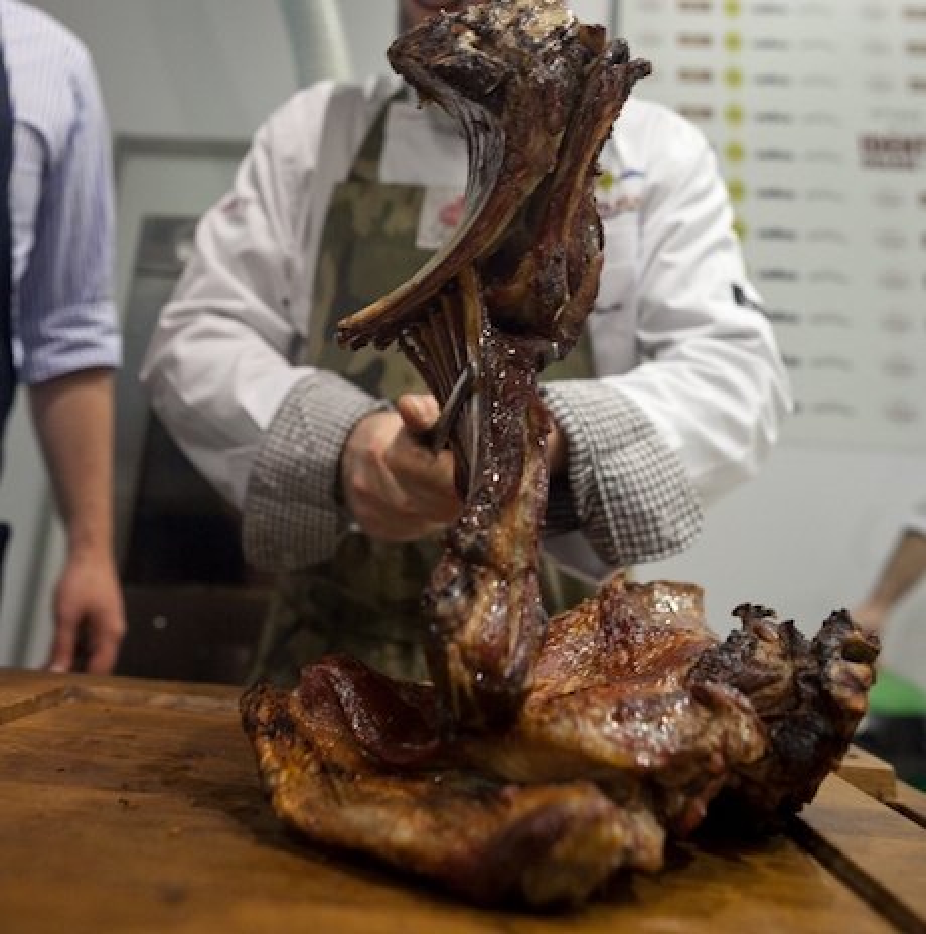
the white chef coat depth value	142 cm
